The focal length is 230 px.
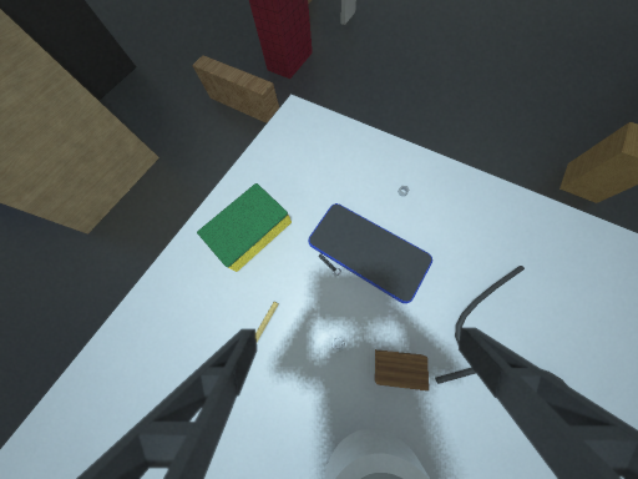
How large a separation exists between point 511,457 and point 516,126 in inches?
67.18

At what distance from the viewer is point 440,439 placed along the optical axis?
0.765 ft

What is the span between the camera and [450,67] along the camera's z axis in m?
1.535

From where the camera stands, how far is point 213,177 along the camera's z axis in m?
1.365

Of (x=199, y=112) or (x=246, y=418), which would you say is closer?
(x=246, y=418)

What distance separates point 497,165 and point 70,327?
91.49 inches

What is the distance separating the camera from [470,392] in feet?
0.803

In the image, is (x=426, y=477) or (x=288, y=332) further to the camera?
(x=288, y=332)

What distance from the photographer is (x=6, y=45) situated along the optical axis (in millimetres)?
793

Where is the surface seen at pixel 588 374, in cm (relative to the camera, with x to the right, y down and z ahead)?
(27.9, 14.0, 24.3)

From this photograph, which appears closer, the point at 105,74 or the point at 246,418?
the point at 246,418

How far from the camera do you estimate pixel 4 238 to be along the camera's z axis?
131.6cm

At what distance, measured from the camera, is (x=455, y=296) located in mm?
277

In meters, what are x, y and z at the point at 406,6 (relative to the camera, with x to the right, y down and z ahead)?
(0.661, -1.748, 1.768)

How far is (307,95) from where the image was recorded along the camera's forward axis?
60.34 inches

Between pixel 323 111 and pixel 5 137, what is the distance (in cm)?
129.9

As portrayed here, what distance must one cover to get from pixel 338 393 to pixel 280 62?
1.831 metres
